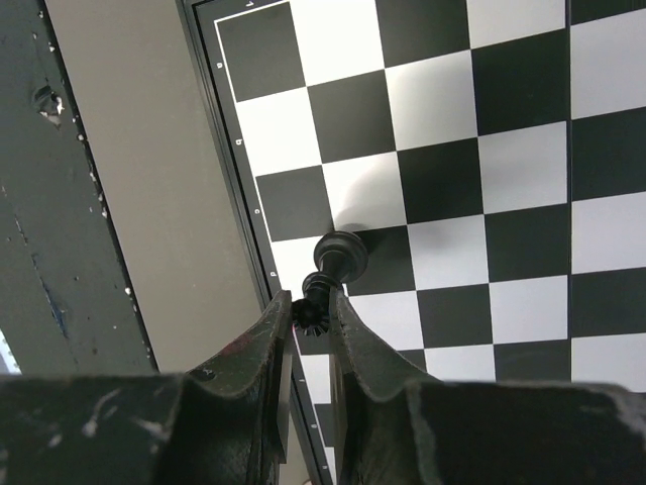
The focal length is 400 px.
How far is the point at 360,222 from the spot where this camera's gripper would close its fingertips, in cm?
6.0

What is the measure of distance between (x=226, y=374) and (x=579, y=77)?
0.569 ft

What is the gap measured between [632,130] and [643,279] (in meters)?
0.069

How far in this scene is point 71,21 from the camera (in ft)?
0.679

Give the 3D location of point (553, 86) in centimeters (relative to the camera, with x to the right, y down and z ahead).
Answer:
(9.4, -6.5, 16.0)

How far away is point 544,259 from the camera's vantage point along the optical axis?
0.606 ft

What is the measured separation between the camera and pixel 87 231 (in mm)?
250

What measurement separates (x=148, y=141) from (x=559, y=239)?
219 millimetres

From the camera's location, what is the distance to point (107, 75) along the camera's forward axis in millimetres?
214

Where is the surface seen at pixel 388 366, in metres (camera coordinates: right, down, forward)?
(0.013, 0.024, 0.080)

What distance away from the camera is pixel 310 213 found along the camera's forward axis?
19.8cm

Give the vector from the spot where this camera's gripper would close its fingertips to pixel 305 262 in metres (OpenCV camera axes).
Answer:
(-0.006, -0.012, 0.059)

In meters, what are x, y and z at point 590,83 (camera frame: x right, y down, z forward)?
(0.108, -0.065, 0.157)

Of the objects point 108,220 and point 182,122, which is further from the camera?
point 108,220

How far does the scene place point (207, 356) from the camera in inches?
10.64

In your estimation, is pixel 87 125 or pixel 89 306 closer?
pixel 87 125

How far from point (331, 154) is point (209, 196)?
3.24 inches

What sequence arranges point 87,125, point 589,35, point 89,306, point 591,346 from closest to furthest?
point 589,35 < point 591,346 < point 87,125 < point 89,306

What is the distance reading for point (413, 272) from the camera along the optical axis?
7.83 inches

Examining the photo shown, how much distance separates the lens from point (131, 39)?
0.670ft

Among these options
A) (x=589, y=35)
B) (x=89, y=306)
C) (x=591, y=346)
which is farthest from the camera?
(x=89, y=306)

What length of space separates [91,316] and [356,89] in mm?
235

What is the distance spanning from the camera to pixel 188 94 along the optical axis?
209 mm

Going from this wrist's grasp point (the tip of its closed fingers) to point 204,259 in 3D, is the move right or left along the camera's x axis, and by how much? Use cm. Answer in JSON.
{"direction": "left", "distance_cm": 6.9}

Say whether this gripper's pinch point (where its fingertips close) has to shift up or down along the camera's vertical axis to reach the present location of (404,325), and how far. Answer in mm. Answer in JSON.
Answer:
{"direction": "down", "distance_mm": 22}

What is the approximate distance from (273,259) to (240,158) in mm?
55

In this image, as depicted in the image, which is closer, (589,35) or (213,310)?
(589,35)
